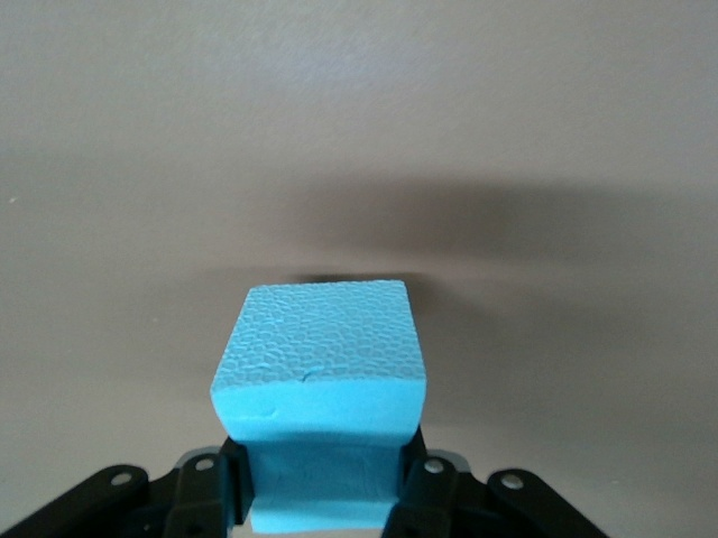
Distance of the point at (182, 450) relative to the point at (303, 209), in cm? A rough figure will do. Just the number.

17

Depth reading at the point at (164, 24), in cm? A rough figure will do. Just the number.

18

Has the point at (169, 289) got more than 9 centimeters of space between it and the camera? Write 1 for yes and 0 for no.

1

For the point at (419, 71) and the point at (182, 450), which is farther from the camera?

point at (182, 450)

